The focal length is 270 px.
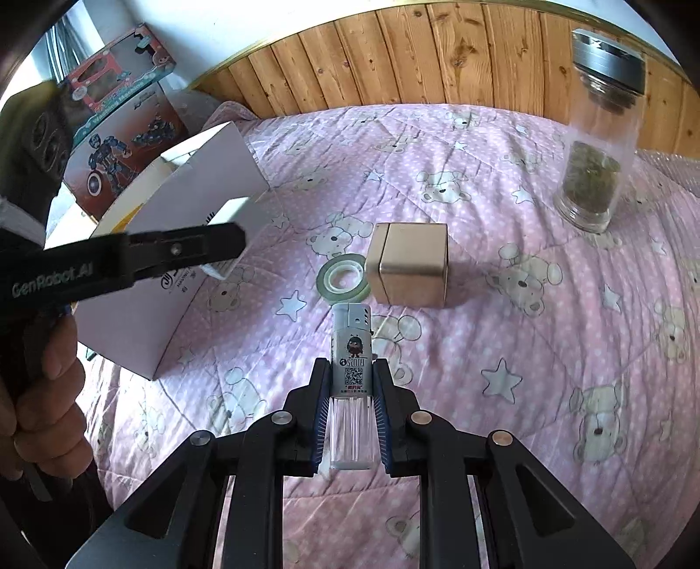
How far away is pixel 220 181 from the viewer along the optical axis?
274 millimetres

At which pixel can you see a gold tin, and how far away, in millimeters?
[409, 269], 159 millimeters

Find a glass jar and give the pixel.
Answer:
(597, 145)

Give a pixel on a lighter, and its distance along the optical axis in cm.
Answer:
(352, 385), 11.6 cm

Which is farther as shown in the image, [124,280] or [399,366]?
[399,366]

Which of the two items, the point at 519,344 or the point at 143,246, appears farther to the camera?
the point at 519,344

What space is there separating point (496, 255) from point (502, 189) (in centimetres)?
9.3

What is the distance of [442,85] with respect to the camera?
13.66 inches

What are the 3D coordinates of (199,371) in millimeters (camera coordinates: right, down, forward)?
(-142, 71, 220)

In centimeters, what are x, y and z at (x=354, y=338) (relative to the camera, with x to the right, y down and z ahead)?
(0.2, 2.0, 12.8)

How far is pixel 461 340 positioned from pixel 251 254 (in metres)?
0.232

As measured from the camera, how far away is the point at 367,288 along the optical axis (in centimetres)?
21.2

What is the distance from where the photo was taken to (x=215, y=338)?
9.25 inches

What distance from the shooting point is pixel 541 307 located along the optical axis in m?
0.161

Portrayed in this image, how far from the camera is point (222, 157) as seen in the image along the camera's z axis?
266 mm

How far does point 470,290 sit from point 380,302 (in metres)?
0.068

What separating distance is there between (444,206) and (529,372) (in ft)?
0.555

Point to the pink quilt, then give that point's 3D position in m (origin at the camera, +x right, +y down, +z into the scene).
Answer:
[503,342], at (0.104, 0.031, 0.159)

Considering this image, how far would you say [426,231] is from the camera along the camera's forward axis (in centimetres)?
17.1

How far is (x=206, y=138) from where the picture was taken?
0.955ft

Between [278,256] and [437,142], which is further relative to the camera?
[437,142]

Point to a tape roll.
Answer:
(344,278)
